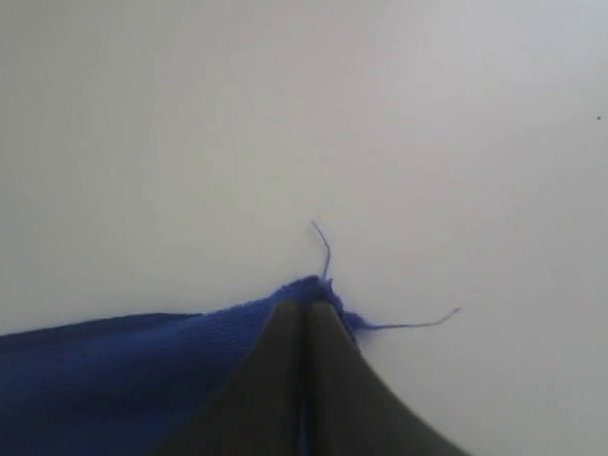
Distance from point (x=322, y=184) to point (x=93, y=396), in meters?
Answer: 0.092
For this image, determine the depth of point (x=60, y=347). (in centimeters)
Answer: 14.5
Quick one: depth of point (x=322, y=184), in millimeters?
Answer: 166
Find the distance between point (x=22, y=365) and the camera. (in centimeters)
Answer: 14.2
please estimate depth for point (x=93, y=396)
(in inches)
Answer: 5.5
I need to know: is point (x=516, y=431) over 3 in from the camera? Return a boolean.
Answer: True
